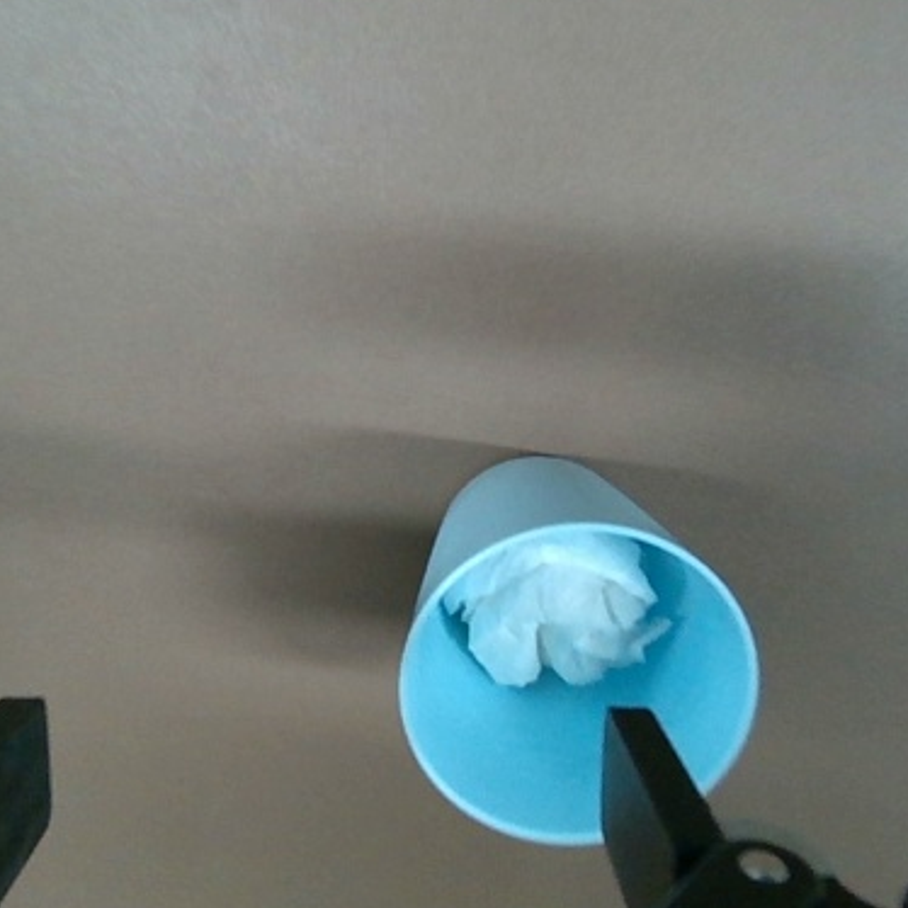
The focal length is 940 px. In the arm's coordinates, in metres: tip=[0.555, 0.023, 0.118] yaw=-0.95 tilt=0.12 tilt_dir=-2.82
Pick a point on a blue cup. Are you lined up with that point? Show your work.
Blue cup: at (511, 753)
Where the gripper would land: (365, 528)
Error right in the picture ≈ 0.038 m
Error up in the picture ≈ -0.041 m
Picture right, in the arm's axes = (cos(yaw), sin(yaw)) = (cos(-0.95), sin(-0.95)) = (0.582, -0.813)
Picture up, in the arm's axes = (-sin(yaw), cos(yaw)) = (0.813, 0.582)
Move = error right × picture right + error up × picture up = 0.038 × (0.582, -0.813) + (-0.041) × (0.813, 0.582) = (-0.011, -0.055) m
New position = tip + move = (0.555, 0.023) + (-0.011, -0.055) = (0.544, -0.032) m
Distance to move = √((-0.011)² + (-0.055)²) = 0.056 m
Lined up (within 0.02 m)? 0.056 ≥ 0.02, so no
